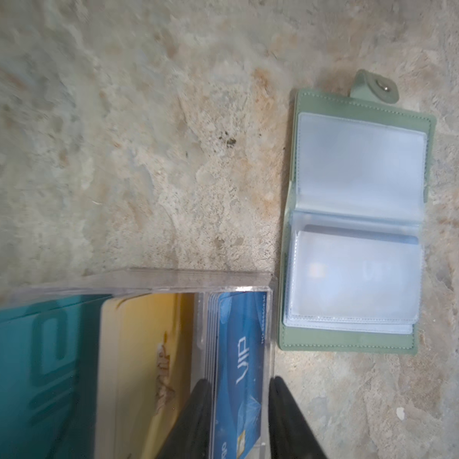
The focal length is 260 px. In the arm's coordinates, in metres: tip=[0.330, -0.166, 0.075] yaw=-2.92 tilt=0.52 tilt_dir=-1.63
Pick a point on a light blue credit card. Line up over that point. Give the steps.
Light blue credit card: pixel (354, 274)
Where the gripper would land: (228, 365)
Error right in the picture ≈ 0.088 m
Error up in the picture ≈ 0.035 m
Picture right, in the arm's axes = (cos(yaw), sin(yaw)) = (cos(-2.92), sin(-2.92)) = (-0.976, -0.220)
Picture up, in the arm's axes = (-sin(yaw), cos(yaw)) = (0.220, -0.976)
Move = error right × picture right + error up × picture up = 0.088 × (-0.976, -0.220) + 0.035 × (0.220, -0.976) = (-0.078, -0.054) m
New position = tip + move = (0.330, -0.166) + (-0.078, -0.054) = (0.252, -0.220) m
Distance to move = √((-0.078)² + (-0.054)²) = 0.095 m
Already lined up (within 0.02 m)? 0.095 ≥ 0.02, so no
